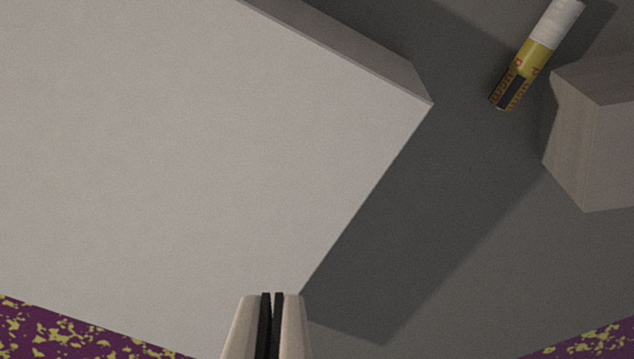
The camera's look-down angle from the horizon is 59 degrees.
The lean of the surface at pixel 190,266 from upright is 90 degrees.
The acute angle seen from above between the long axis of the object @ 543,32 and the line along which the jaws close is 66 degrees.
